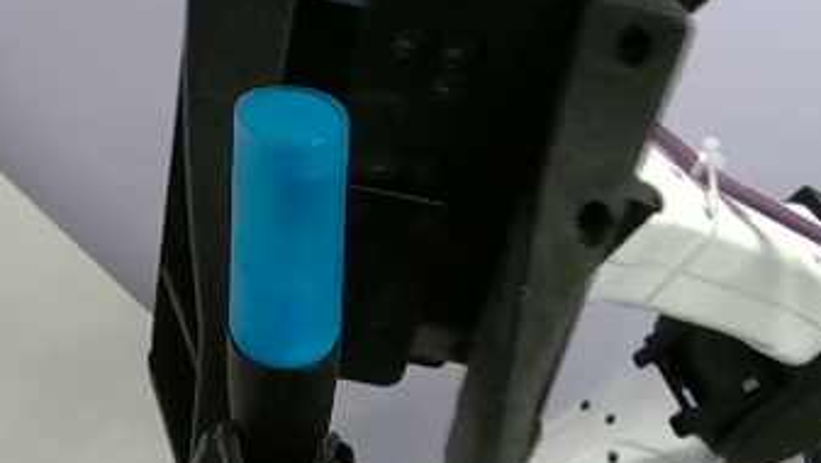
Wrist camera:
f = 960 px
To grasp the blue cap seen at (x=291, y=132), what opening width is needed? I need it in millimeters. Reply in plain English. The real-world width of the blue cap seen at (x=291, y=132) is close to 15 millimeters.
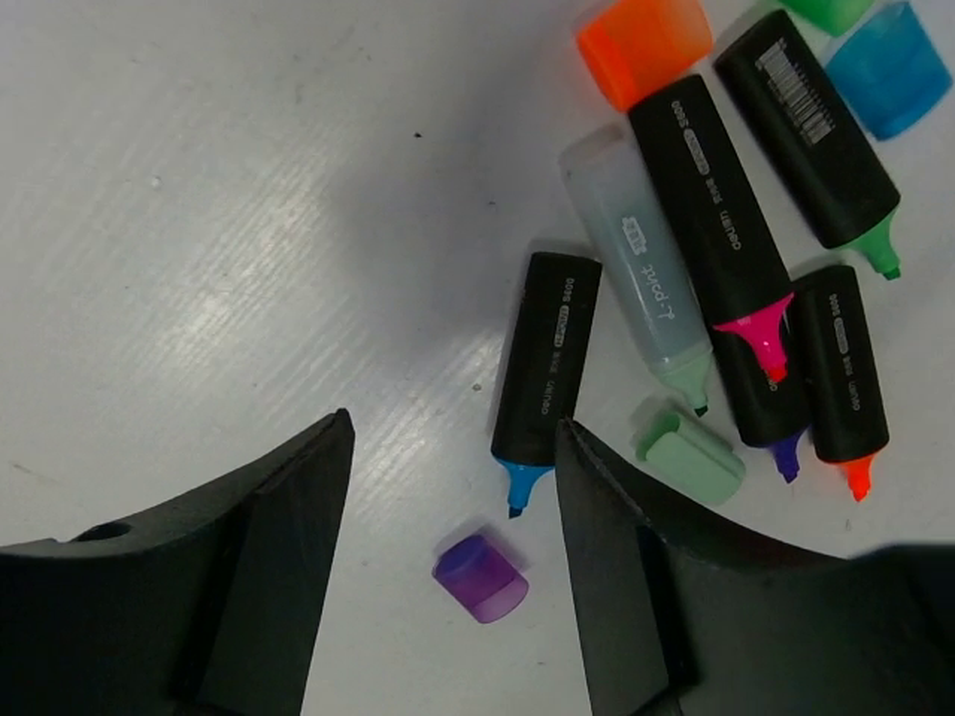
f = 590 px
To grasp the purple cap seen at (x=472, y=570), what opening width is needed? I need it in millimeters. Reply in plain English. The real-world width of the purple cap seen at (x=472, y=570) is close to 34 millimeters.
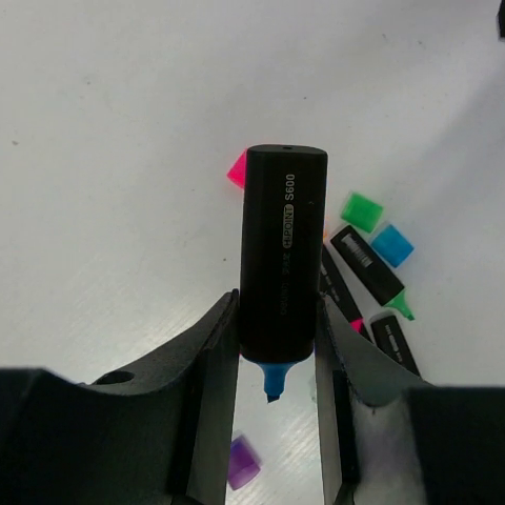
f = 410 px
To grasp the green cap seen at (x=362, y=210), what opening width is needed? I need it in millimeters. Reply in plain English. The real-world width of the green cap seen at (x=362, y=210) is close to 33 millimeters.
